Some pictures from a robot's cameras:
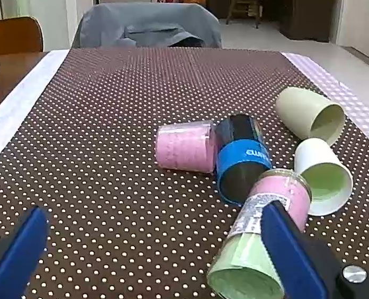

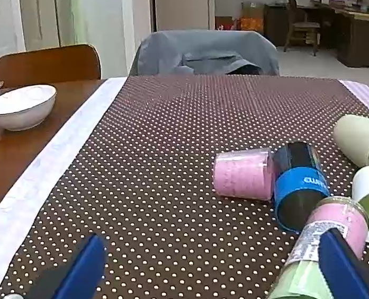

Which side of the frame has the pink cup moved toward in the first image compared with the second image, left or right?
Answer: Left
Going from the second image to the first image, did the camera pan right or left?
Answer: Right
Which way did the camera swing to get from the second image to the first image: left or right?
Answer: Right
